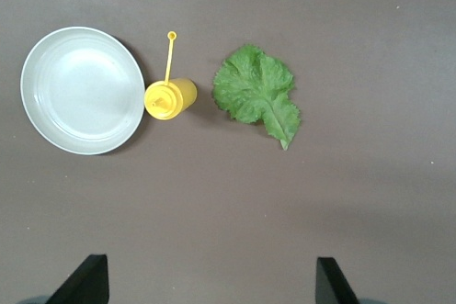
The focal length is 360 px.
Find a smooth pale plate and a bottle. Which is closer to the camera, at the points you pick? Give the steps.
Smooth pale plate: pixel (83, 91), depth ≈ 56.8 cm
Bottle: pixel (168, 97), depth ≈ 41.7 cm
Depths: 41.7 < 56.8
Closer to the camera: bottle
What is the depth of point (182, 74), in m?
0.563
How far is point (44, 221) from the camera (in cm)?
61.9
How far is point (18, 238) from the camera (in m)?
0.627
